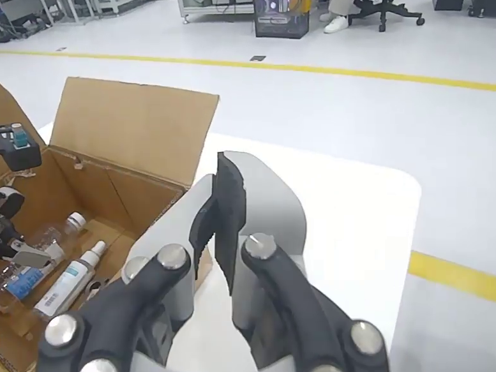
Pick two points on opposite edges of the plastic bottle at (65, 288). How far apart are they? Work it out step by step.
Real span ≈ 13.5 cm
Opposite edges: (43, 317), (104, 242)
Span in pixels = √((104 − 43)² + (317 − 242)²) = 97 px
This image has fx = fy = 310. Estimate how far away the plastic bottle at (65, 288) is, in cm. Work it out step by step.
Distance from the camera = focal length × real span ÷ span in pixels = 310 × 13.5 ÷ 97 = 43.1 cm
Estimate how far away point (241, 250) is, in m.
0.086
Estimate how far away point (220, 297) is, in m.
0.432
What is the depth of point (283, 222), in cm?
9.4
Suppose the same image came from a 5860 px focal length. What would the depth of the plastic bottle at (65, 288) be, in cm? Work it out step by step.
Distance from the camera = focal length × real span ÷ span in pixels = 5860 × 13.5 ÷ 97 = 815.6 cm
